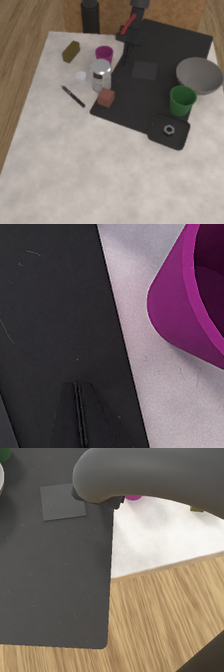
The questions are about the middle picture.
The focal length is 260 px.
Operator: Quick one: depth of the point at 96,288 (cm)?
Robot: 14.6 centimeters
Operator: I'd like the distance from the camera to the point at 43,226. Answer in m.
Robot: 0.142 meters
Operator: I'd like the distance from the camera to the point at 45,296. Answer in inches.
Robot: 5.6 inches
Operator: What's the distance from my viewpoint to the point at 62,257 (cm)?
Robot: 14.4 centimeters
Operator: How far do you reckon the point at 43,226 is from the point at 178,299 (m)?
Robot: 0.100 meters
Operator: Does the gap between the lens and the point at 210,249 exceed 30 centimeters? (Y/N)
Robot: N
